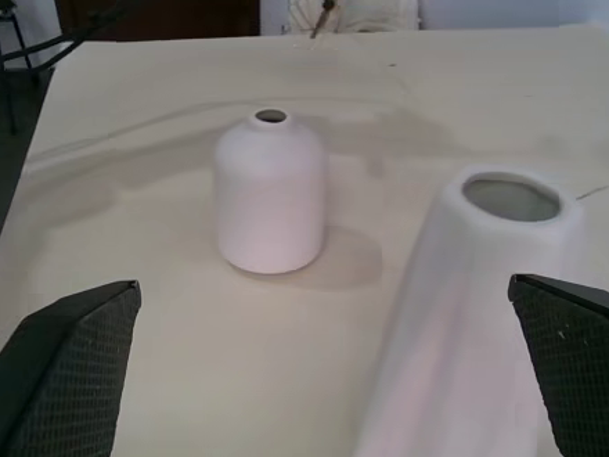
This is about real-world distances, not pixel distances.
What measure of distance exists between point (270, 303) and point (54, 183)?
21.6 cm

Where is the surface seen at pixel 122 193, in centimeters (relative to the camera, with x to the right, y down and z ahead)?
(-14.0, -2.7, 41.9)

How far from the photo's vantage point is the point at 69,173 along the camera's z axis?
0.439 metres

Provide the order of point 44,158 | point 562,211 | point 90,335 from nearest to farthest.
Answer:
point 90,335
point 562,211
point 44,158

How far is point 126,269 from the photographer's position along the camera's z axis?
349 mm

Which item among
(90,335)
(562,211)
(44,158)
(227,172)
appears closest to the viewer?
(90,335)

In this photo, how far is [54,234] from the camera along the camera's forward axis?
374 mm

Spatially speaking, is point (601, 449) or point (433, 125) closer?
point (601, 449)

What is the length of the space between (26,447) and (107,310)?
0.026 m

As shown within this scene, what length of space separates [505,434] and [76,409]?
16.5 cm

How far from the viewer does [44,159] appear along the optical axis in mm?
456

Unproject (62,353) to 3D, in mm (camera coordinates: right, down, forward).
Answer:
(-31, 16, 69)

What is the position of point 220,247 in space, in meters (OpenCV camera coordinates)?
(-0.055, 0.012, 0.356)

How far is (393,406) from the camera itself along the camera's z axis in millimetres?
210

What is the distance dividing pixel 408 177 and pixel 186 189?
0.592 ft

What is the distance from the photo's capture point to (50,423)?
0.064 metres

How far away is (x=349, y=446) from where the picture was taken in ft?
0.823

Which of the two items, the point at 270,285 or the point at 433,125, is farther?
the point at 433,125

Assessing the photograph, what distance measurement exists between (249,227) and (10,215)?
0.189 meters

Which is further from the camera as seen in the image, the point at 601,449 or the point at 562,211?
the point at 562,211

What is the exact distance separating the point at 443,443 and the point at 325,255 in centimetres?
18.4

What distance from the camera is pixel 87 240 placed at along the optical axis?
37.1 centimetres

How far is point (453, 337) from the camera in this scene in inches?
7.18
